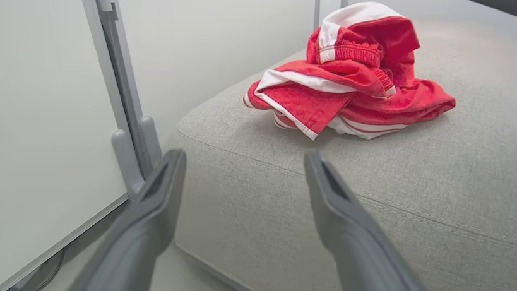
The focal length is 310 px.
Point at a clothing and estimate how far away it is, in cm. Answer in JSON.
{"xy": [351, 91], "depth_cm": 34.7}
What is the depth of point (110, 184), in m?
0.717
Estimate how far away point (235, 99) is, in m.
0.526
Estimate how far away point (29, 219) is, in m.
0.572
